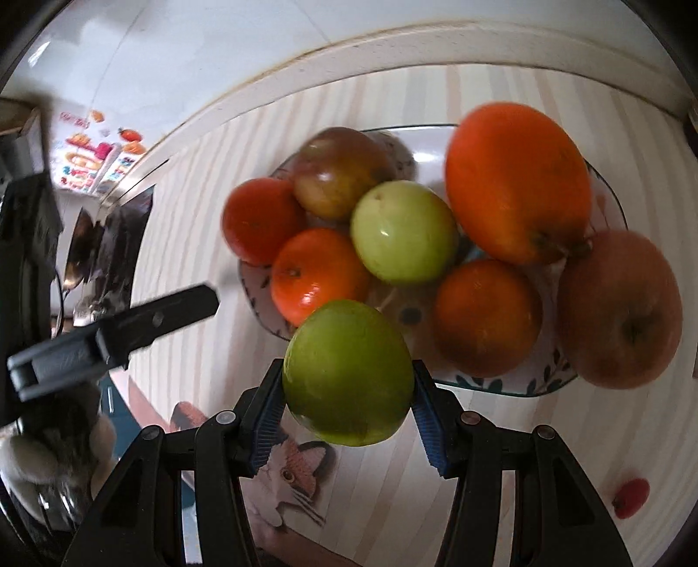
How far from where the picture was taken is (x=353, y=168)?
5.46 inches

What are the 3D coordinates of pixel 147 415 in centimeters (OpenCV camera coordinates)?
(-36.6, 21.9, 35.6)

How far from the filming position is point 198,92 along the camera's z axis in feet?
0.837

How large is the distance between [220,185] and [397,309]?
27.7cm

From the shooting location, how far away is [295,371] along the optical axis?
9.7 cm

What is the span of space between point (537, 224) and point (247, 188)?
0.175m

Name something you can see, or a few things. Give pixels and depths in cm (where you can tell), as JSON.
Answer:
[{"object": "green apple", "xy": [348, 372], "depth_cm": 9.0}, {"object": "patterned fruit plate", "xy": [502, 386], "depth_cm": 11.7}, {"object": "reddish-green apple", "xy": [340, 172], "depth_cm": 13.9}, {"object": "brownish apple", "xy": [620, 310]}]

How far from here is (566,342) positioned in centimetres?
7.7

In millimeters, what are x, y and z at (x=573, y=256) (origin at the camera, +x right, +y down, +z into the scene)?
(89, -16, 77)

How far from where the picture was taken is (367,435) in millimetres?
93

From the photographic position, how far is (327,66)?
0.684 feet

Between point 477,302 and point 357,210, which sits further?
point 357,210

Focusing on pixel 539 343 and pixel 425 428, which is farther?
pixel 539 343

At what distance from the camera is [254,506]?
219 millimetres

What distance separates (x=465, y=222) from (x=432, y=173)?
76mm

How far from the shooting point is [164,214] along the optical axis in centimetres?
37.5

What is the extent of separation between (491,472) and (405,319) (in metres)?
0.120

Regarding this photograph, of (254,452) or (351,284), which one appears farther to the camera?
(351,284)
